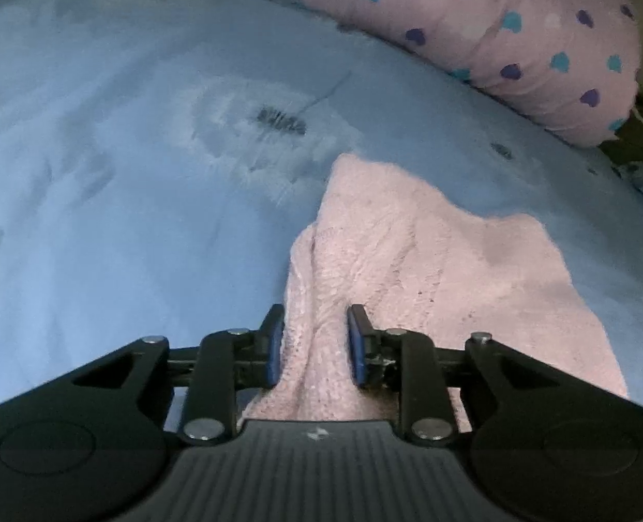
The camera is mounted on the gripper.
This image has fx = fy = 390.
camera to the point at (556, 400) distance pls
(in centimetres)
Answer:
6.4 centimetres
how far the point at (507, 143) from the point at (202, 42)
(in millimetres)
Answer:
488 millimetres
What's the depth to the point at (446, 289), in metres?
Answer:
0.178 metres
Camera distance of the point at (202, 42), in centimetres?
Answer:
39.5 centimetres
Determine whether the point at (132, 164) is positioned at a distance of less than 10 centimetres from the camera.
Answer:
no
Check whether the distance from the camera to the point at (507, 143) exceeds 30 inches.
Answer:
no
